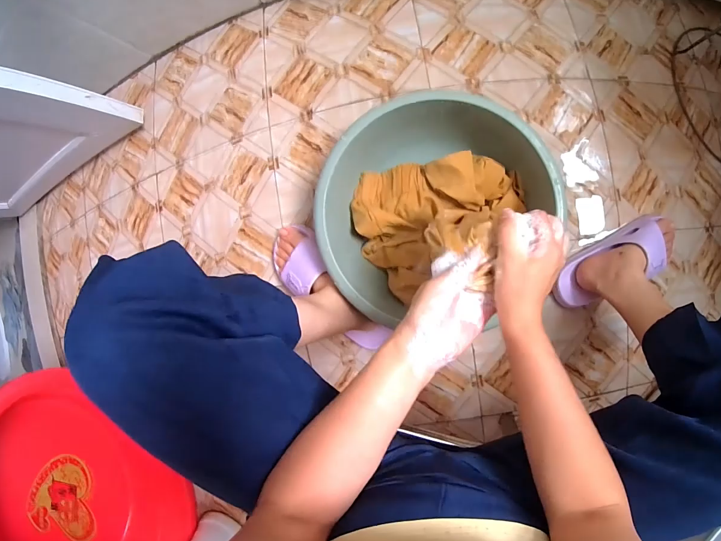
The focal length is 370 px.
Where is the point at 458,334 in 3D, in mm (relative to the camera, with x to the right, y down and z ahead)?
(95, 62, 348)

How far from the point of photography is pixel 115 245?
0.780m

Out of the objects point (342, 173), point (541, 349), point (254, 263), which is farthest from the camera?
point (254, 263)

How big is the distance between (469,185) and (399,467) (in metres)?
0.387

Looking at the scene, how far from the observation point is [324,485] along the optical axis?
28.9cm

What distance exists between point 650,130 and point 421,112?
1.465 feet

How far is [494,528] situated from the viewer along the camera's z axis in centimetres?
25.8

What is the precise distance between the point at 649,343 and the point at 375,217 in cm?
42.7

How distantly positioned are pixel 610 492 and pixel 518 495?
101 mm

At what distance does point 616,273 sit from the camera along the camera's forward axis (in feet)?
1.526

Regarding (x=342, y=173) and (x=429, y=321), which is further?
(x=342, y=173)

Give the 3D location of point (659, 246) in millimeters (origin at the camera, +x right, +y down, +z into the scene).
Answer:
(493, -56, 470)

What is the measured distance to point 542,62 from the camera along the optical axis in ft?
1.763

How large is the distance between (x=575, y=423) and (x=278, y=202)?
59.0cm

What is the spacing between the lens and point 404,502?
29.0cm

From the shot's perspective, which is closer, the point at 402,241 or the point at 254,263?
the point at 402,241

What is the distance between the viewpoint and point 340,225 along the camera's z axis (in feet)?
1.833

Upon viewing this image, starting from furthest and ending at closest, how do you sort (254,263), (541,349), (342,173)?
(254,263) → (342,173) → (541,349)

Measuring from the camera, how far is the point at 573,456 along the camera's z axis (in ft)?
0.859

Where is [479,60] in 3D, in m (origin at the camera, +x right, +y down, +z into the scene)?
(0.193, -0.384, 0.562)

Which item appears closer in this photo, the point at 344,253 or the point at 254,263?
the point at 344,253

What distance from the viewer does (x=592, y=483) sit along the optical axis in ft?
0.803

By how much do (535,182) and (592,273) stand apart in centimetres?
17.4
